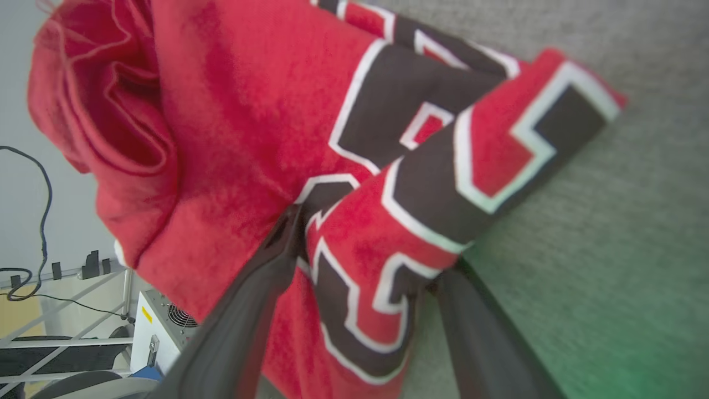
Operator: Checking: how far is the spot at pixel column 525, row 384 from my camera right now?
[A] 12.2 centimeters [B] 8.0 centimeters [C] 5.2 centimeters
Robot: [C]
